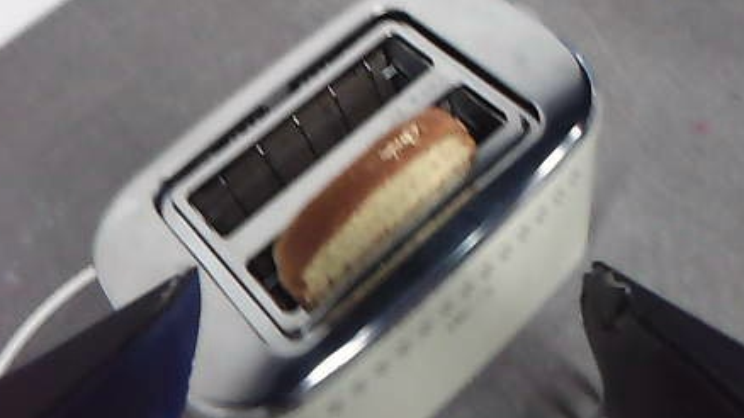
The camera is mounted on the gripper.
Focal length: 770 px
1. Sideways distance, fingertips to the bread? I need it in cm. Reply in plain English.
Around 0.6 centimeters left.
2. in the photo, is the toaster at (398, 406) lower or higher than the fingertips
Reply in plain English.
In the photo, the toaster at (398, 406) appears lower than the fingertips.
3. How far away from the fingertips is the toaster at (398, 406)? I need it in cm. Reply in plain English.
The fingertips are 30.4 centimeters from the toaster.
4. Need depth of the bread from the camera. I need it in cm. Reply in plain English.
It's roughly 32.0 centimeters from the lens.
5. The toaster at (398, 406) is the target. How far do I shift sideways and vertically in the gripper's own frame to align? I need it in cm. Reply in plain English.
It's 0.3 centimeters right and 20.9 centimeters down in the gripper's frame.
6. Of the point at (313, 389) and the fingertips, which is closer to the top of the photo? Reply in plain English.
The fingertips are nearer the top of the photo than the point at (313, 389).
